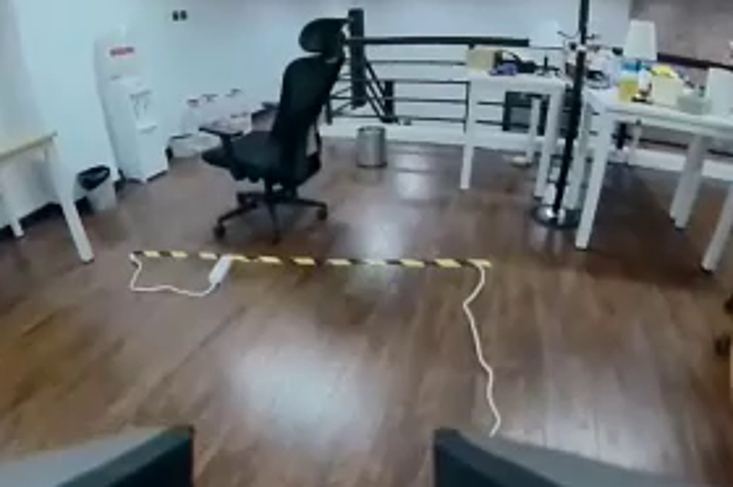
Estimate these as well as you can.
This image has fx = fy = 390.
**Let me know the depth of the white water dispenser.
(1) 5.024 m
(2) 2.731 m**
(2) 2.731 m

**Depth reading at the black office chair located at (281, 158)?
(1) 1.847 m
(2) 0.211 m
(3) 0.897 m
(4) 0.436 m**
(1) 1.847 m

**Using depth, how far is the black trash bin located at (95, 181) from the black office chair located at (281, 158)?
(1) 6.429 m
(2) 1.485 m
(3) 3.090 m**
(2) 1.485 m

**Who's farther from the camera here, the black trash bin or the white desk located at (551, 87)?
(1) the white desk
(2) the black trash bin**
(2) the black trash bin

